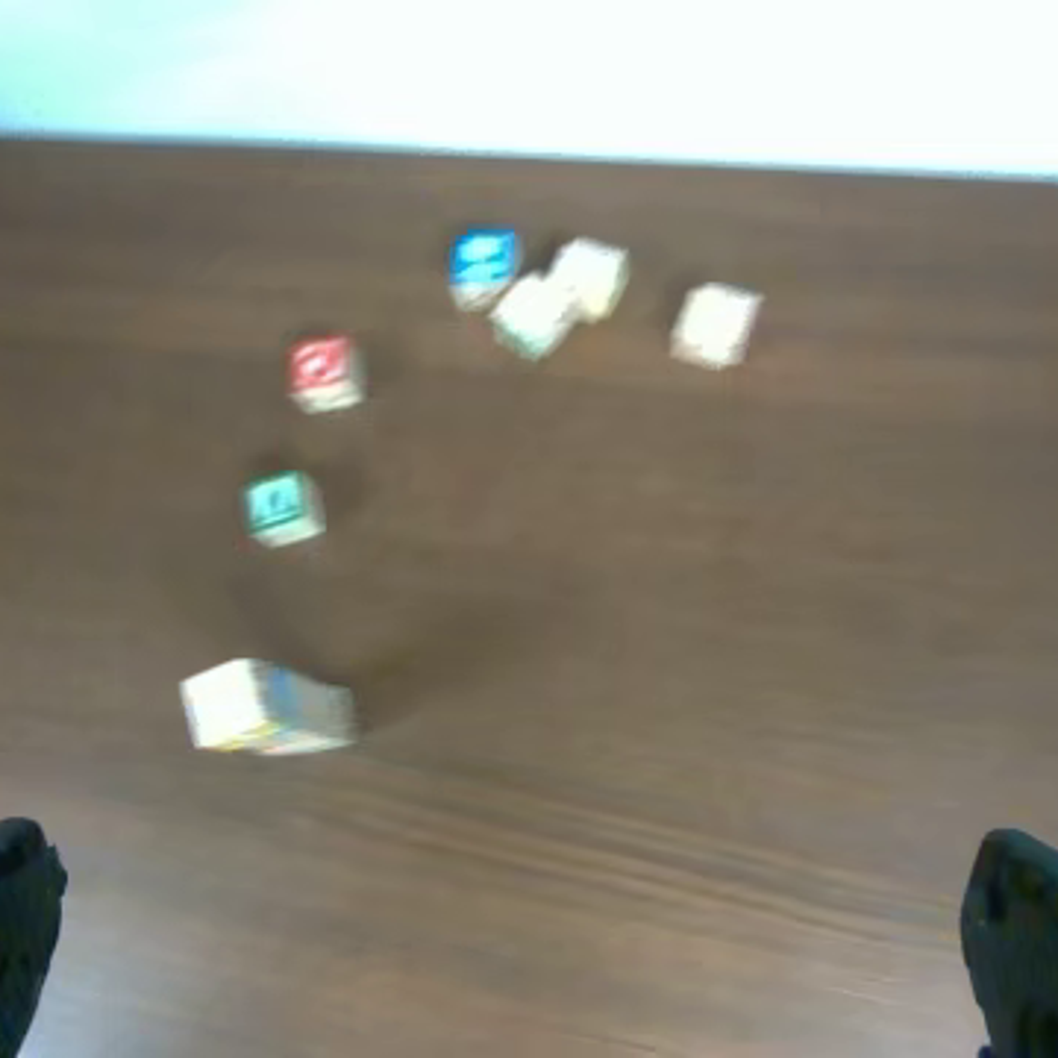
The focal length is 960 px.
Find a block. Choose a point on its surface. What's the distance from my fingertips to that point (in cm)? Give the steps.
Where the fingertips would meet: at (503, 876), depth ≈ 9.5 cm
Block: at (283, 498), depth ≈ 53.1 cm
Ahead = object depth - fingertip depth = 53.1 - 9.5 = 43.6 cm
Right of the fingertips ≈ -12.3 cm
Down from the fingertips ≈ -5.0 cm
Total distance = √(ahead² + right² + down²) = √(43.6² + (-12.3)² + (-5.0)²) = 45.6 cm
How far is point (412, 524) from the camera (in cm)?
54.8
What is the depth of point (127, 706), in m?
0.542
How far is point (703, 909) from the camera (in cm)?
46.6
